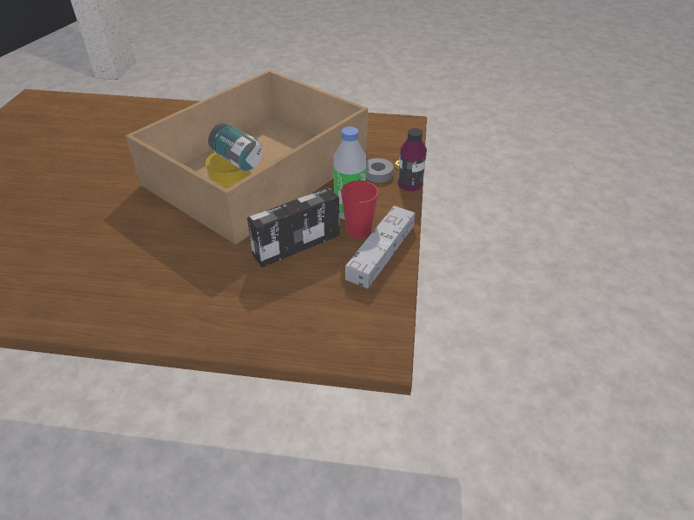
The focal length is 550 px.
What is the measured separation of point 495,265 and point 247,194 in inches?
56.93

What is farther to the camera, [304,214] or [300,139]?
[300,139]

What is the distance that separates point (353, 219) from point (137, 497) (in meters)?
1.072

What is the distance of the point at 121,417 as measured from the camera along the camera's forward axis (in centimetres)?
170.0

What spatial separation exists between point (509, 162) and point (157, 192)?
205.3cm

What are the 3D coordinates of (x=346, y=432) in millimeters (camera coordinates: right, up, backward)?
(-1, -526, -1664)

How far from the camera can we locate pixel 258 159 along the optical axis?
112.0cm

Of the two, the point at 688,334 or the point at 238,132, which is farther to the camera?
the point at 688,334

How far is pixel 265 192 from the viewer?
3.387 feet

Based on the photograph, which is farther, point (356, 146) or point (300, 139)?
point (300, 139)

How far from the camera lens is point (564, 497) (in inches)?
60.00

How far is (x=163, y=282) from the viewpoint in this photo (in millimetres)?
960

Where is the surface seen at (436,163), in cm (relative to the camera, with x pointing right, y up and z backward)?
(45.1, 48.5, -274.8)

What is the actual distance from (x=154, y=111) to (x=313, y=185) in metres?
0.549

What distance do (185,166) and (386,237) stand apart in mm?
393

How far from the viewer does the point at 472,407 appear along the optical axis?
172.9cm

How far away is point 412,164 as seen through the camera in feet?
3.654

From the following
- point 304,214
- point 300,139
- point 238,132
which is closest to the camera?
point 304,214

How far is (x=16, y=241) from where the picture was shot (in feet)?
3.403

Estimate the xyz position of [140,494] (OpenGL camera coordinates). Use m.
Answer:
(-0.576, -0.653, -1.525)

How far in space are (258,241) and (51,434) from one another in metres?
1.171

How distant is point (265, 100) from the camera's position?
4.393 ft

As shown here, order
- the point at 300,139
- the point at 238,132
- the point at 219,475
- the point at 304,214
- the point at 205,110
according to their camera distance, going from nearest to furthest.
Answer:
the point at 304,214 → the point at 238,132 → the point at 205,110 → the point at 300,139 → the point at 219,475
